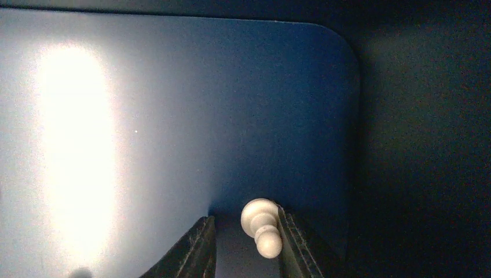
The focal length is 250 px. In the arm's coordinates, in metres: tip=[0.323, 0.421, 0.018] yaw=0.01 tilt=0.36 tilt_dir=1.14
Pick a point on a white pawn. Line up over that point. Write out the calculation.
White pawn: at (260, 217)
Where the gripper would land: (251, 229)
Offset right in the image ≈ 0.002 m
Offset up in the image ≈ 0.008 m
Image right, in the arm's axes = (cos(yaw), sin(yaw)) = (cos(0.01), sin(0.01)) = (1.000, 0.010)
Image up, in the arm's axes = (-sin(yaw), cos(yaw)) = (-0.010, 1.000)
Move = offset right × image right + offset up × image up = 0.002 × (1.000, 0.010) + 0.008 × (-0.010, 1.000) = (0.002, 0.008) m
Goal = tip + move = (0.323, 0.421) + (0.002, 0.008) = (0.325, 0.429) m
Distance to move = √(0.002² + 0.008²) = 0.008 m
Lined up to begin with (within 0.02 m)? 0.008 < 0.02, so yes
